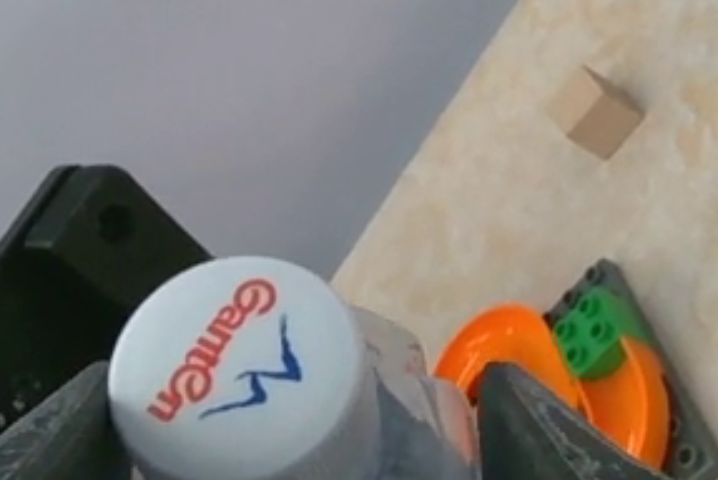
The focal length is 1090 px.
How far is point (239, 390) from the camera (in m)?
0.125
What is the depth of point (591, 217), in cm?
55.3
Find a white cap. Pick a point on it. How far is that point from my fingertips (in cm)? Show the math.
Where the fingertips would meet: pixel (307, 384), depth ≈ 14.9 cm
White cap: pixel (244, 403), depth ≈ 12.4 cm
Ahead = object depth − fingertip depth = 12.4 − 14.9 = -2.5 cm
Right of the fingertips ≈ -0.7 cm
Down from the fingertips ≈ -0.1 cm
Total distance = √(ahead² + right² + down²) = √((-2.5)² + (-0.7)² + (-0.1)²) = 2.6 cm
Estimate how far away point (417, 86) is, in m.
0.764
